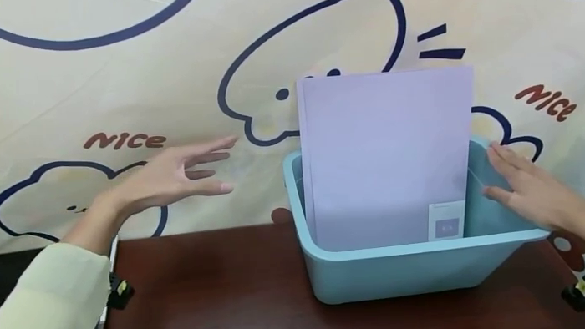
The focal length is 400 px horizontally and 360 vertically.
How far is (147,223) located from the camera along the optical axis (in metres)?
0.68

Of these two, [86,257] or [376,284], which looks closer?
[86,257]

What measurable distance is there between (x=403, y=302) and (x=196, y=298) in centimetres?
31.7

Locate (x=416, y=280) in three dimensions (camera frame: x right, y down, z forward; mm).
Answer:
(175, 182, 551)

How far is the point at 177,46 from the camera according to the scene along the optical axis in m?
0.44

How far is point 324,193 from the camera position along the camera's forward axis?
620mm

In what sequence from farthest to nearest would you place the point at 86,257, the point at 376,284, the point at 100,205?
1. the point at 376,284
2. the point at 100,205
3. the point at 86,257

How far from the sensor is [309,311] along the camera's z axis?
575mm

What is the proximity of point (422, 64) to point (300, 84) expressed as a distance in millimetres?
179

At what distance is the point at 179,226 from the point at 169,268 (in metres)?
0.09

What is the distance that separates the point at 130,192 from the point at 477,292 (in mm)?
530

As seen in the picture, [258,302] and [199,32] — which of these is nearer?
[199,32]

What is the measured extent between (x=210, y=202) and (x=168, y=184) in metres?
0.24

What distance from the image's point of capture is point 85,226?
0.39m

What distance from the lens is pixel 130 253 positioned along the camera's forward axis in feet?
2.16

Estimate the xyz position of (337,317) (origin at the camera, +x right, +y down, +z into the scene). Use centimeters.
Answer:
(6.7, 25.1, 56.7)

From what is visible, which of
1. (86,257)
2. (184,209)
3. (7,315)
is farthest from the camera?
(184,209)

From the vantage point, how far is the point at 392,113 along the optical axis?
1.997ft

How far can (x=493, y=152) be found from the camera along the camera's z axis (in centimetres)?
60.2

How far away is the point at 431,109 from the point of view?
609 millimetres

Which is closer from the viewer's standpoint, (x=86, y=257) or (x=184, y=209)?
(x=86, y=257)

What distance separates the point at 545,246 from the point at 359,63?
460 millimetres

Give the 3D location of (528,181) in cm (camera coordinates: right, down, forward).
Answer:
(29.7, 2.5, 51.3)
